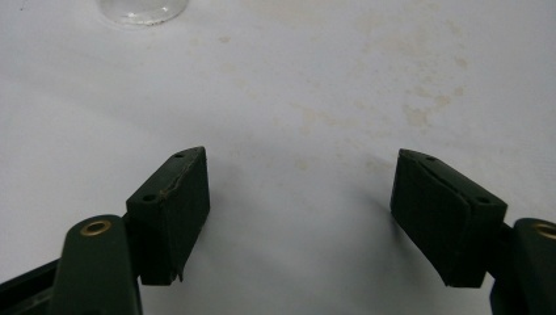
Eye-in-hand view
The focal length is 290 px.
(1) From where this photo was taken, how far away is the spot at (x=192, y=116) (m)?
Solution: 0.126 m
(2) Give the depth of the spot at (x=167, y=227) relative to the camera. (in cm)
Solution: 6.1 cm
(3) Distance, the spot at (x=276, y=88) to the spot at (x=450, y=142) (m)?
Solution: 0.083 m
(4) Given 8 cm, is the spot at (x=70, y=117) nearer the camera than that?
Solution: no
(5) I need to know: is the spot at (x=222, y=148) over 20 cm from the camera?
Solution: no
